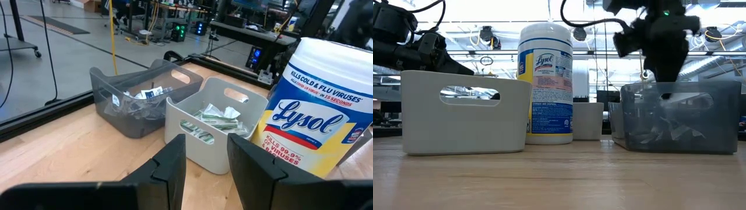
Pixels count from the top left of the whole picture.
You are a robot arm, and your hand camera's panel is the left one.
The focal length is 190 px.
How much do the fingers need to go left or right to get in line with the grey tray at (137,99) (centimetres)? Maybe 9 centimetres left.
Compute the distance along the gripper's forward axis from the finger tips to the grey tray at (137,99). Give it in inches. 7 inches.
